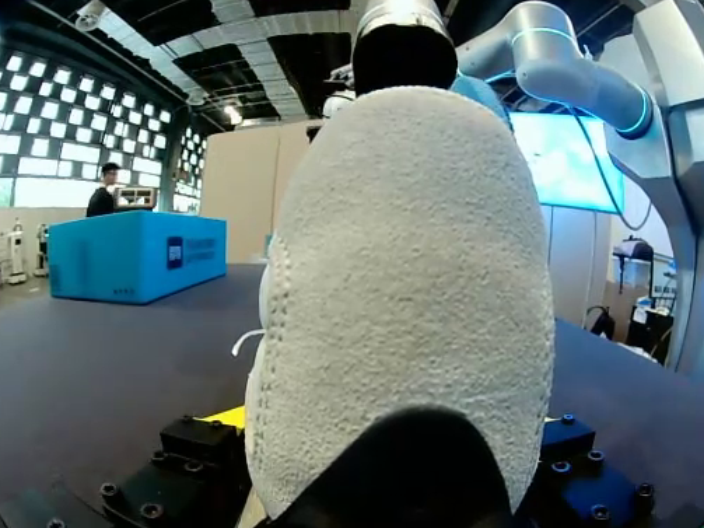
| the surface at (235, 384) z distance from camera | 0.182 meters |
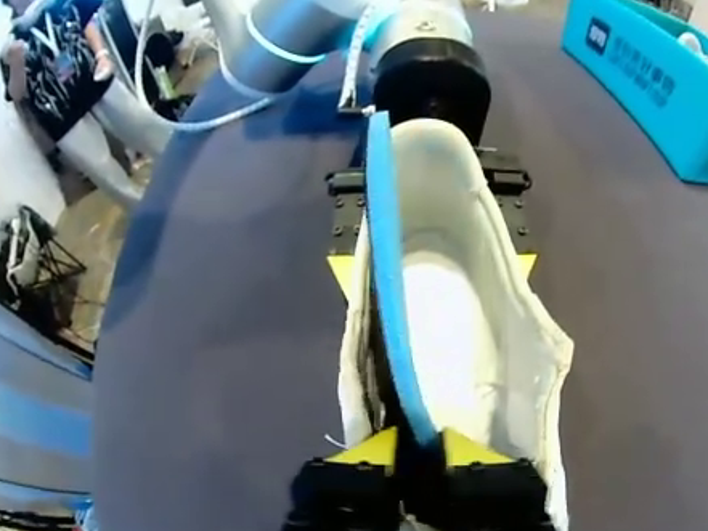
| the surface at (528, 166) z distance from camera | 0.273 meters |
